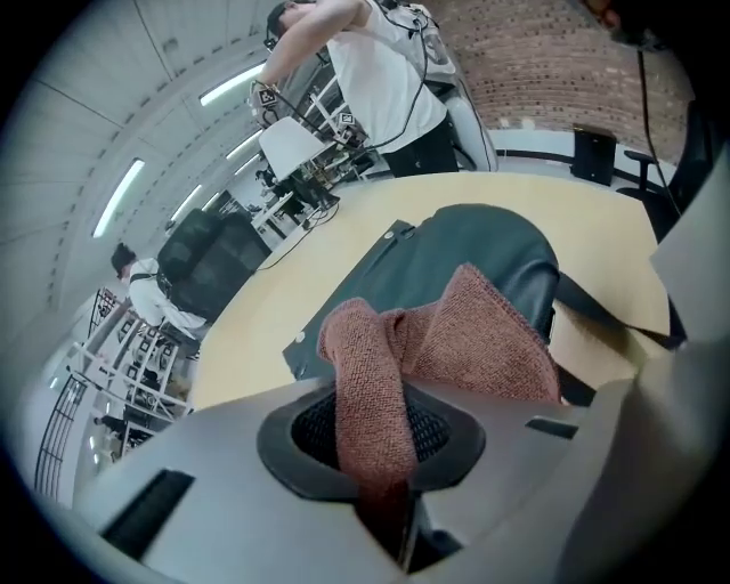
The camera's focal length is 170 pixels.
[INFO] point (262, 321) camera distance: 0.37 metres
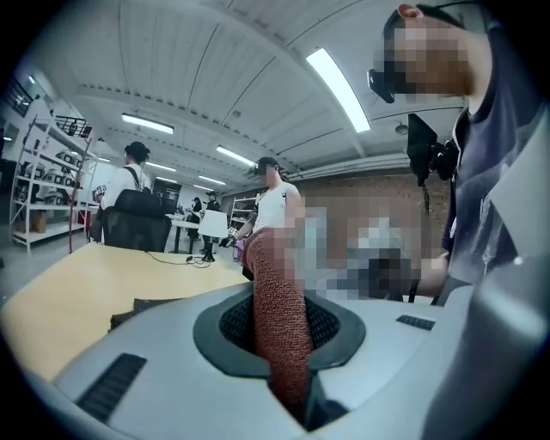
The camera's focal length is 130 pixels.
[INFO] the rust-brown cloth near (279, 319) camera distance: 0.06 metres
